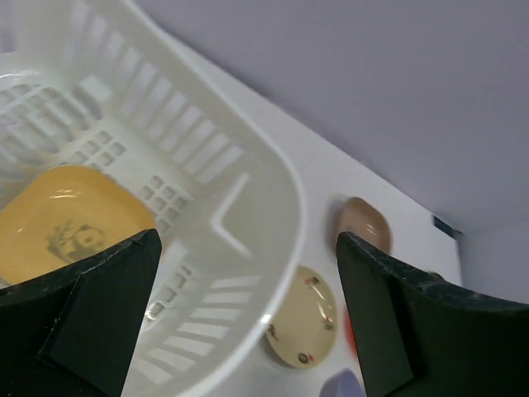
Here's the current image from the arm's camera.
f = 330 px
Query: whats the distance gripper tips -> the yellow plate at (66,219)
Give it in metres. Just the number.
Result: 0.307
